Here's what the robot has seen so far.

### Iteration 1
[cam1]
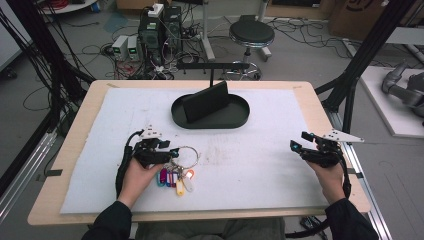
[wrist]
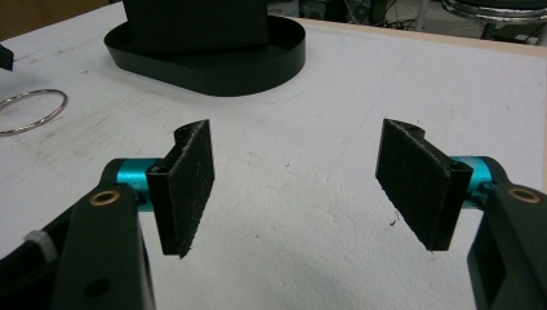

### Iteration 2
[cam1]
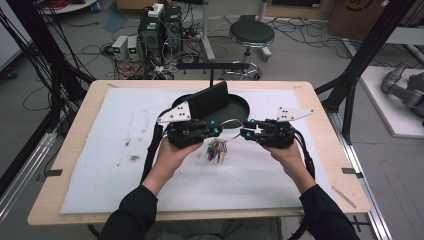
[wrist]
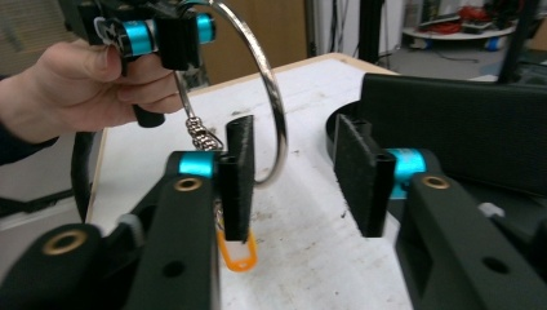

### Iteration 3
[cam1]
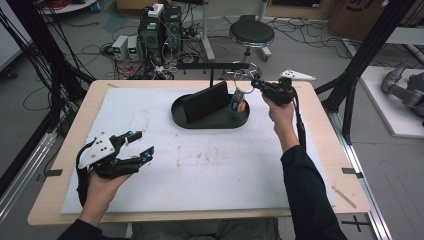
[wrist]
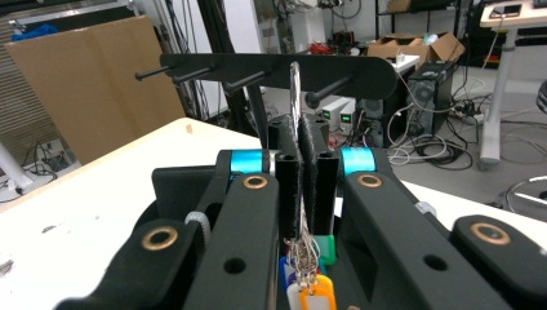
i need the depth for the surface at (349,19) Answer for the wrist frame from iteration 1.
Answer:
About 63.5 inches.
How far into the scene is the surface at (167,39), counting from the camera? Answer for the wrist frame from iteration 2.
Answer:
About 5.3 inches.
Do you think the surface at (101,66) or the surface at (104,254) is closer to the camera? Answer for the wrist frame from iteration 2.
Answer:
The surface at (104,254).
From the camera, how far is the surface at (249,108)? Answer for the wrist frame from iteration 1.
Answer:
About 10.7 inches.
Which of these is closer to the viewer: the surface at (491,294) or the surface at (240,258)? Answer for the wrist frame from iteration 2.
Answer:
The surface at (491,294).
